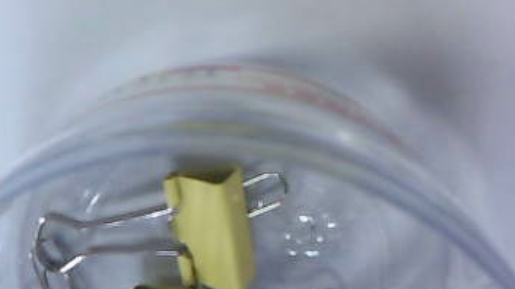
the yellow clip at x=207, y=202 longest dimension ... 25 mm
